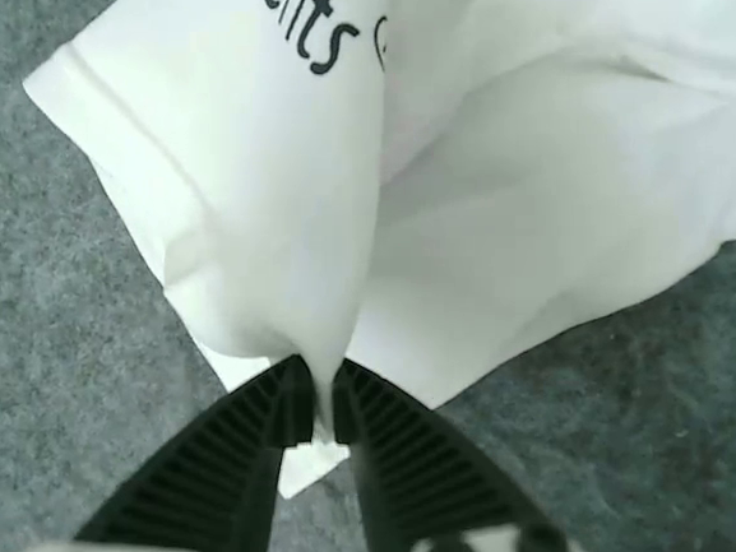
From the camera's point of view, how much farther is point (713, 84) than point (382, 395)?
3.5 centimetres
How much distance separates the camera from point (480, 185)?
15.8 centimetres
How far does the camera sit from point (573, 295)?
16.0 centimetres
what is distance of point (676, 550) to the camera
16.4 centimetres
